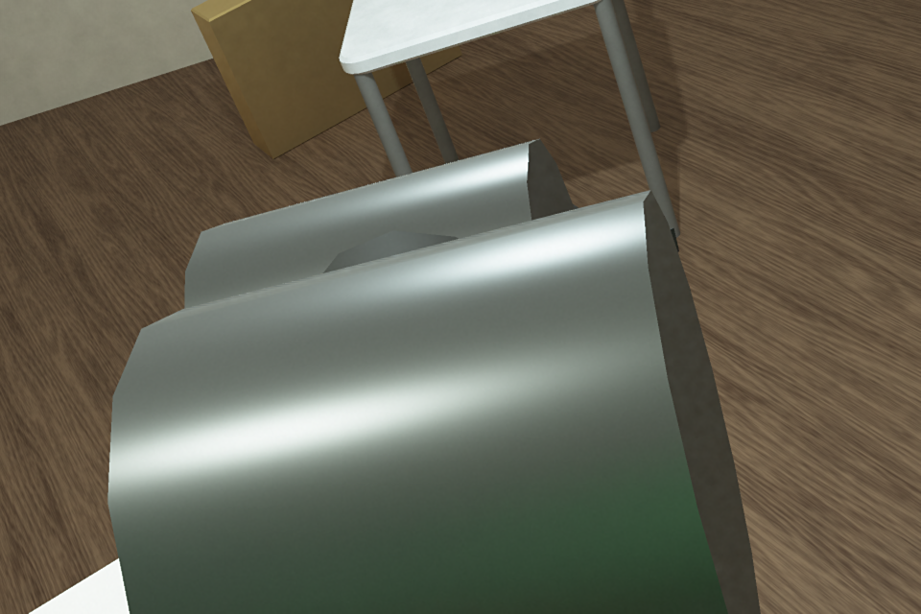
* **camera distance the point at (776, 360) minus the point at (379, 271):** 1.7 m
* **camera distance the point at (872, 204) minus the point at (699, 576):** 1.9 m
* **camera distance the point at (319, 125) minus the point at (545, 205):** 2.7 m
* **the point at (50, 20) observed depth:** 3.7 m
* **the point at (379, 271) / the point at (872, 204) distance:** 2.0 m
